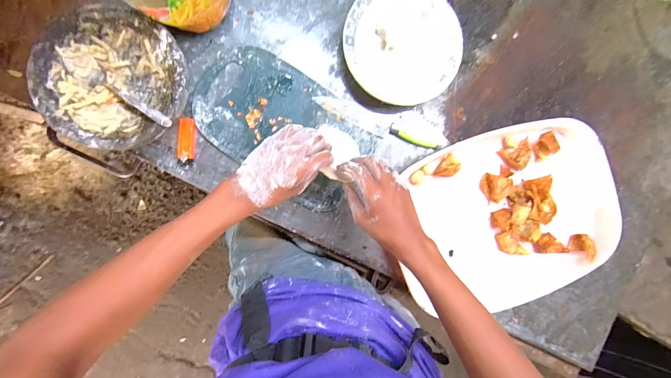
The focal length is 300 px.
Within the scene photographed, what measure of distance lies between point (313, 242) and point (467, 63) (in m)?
0.433

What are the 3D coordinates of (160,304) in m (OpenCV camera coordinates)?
(-0.712, 0.469, 1.215)

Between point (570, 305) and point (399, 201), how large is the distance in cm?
47.2

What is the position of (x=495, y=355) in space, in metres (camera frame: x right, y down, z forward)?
(0.169, 0.176, 0.316)

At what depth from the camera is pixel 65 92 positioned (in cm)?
42.6

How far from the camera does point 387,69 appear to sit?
0.507m

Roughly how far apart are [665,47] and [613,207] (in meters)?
0.328

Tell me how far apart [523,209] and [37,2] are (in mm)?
855

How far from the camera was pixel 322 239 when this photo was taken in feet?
1.709

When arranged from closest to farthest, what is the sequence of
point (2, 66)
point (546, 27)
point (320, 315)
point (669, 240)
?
point (320, 315), point (2, 66), point (546, 27), point (669, 240)

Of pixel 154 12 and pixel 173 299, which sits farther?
pixel 173 299

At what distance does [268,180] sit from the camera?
378mm

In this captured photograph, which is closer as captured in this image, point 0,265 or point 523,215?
point 523,215

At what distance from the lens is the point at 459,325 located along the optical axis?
340mm

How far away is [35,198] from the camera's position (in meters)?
1.146

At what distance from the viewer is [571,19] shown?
56.3 centimetres

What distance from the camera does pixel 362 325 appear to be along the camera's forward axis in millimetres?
348

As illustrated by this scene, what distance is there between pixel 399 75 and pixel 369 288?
35.7 centimetres

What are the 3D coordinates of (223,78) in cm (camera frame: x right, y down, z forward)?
(-18.5, -18.3, 49.3)

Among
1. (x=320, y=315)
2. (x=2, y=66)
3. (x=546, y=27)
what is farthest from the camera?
(x=546, y=27)

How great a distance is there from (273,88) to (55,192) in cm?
119.9

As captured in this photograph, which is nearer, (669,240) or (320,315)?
(320,315)

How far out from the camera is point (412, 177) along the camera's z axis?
53.0cm
